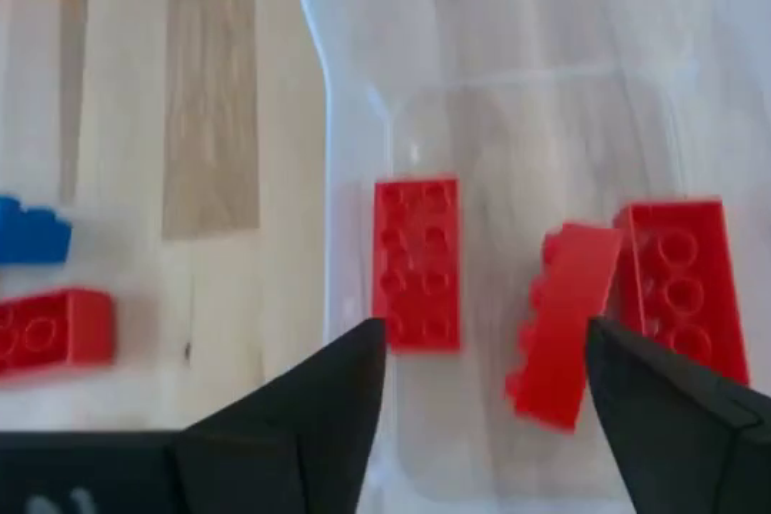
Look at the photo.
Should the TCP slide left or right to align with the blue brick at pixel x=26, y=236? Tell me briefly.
Confirmed: left.

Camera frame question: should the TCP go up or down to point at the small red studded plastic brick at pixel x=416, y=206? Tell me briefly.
Go up to aim at the small red studded plastic brick at pixel x=416, y=206.

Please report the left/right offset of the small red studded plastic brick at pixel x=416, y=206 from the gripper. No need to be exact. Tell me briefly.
20 millimetres left, more or less.

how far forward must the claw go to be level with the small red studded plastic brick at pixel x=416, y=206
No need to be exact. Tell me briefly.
About 67 millimetres.

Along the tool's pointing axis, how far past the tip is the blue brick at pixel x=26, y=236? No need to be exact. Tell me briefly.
About 84 millimetres along the axis.

